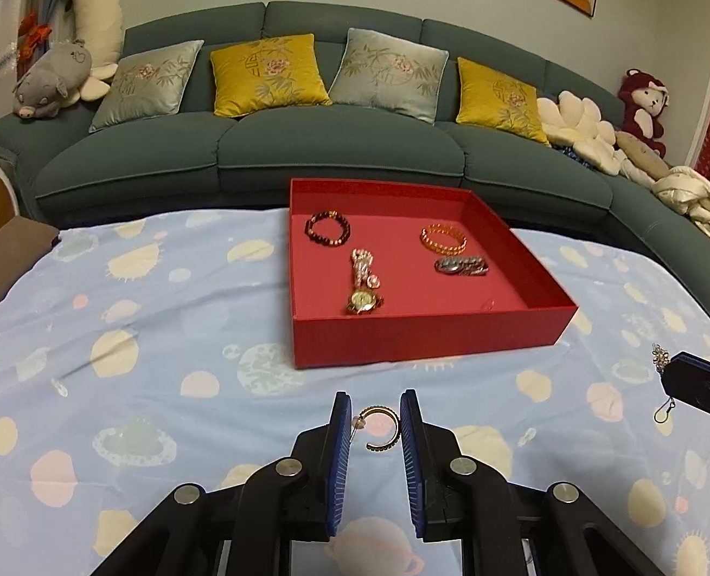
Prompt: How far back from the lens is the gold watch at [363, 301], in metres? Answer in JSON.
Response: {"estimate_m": 0.266}

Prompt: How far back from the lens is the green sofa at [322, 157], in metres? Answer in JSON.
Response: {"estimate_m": 0.837}

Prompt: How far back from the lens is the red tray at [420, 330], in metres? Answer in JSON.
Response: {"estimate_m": 0.224}

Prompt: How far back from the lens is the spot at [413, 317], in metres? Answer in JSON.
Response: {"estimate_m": 0.215}

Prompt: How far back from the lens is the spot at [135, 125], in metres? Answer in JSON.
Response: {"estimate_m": 0.869}

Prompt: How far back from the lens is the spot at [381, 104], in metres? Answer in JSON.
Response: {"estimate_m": 1.125}

